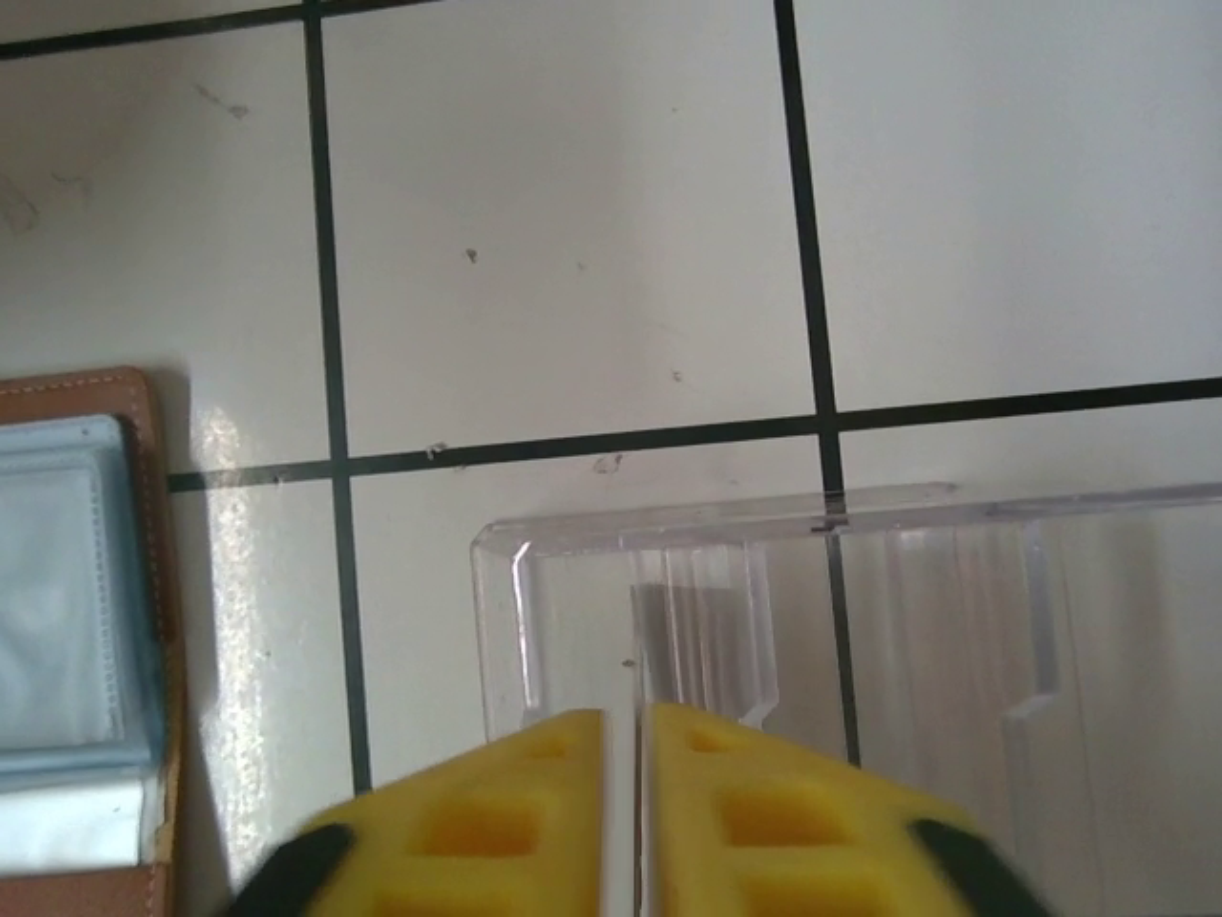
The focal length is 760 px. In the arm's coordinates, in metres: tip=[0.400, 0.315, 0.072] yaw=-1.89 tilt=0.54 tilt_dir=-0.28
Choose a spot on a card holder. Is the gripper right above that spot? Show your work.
Card holder: at (90, 635)
Where the gripper would land: (632, 664)
Error right in the picture ≈ -0.107 m
Error up in the picture ≈ 0.007 m
Picture right, in the arm's axes = (cos(yaw), sin(yaw)) = (cos(-1.89), sin(-1.89)) = (-0.314, -0.949)
Picture up, in the arm's axes = (-sin(yaw), cos(yaw)) = (0.949, -0.314)
Move = error right × picture right + error up × picture up = -0.107 × (-0.314, -0.949) + 0.007 × (0.949, -0.314) = (0.040, 0.099) m
Target = tip + move = (0.400, 0.315) + (0.040, 0.099) = (0.440, 0.414) m
Distance to move = √(0.040² + 0.099²) = 0.107 m
Lined up (within 0.02 m)? 0.107 ≥ 0.02, so no
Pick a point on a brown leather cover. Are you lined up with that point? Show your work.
Brown leather cover: at (121, 883)
Where the gripper would land: (632, 664)
Error right in the picture ≈ -0.108 m
Error up in the picture ≈ -0.046 m
Picture right, in the arm's axes = (cos(yaw), sin(yaw)) = (cos(-1.89), sin(-1.89)) = (-0.314, -0.949)
Picture up, in the arm's axes = (-sin(yaw), cos(yaw)) = (0.949, -0.314)
Move = error right × picture right + error up × picture up = -0.108 × (-0.314, -0.949) + (-0.046) × (0.949, -0.314) = (-0.010, 0.117) m
Target = tip + move = (0.400, 0.315) + (-0.010, 0.117) = (0.390, 0.432) m
Distance to move = √((-0.010)² + 0.117²) = 0.117 m
Lined up (within 0.02 m)? 0.117 ≥ 0.02, so no
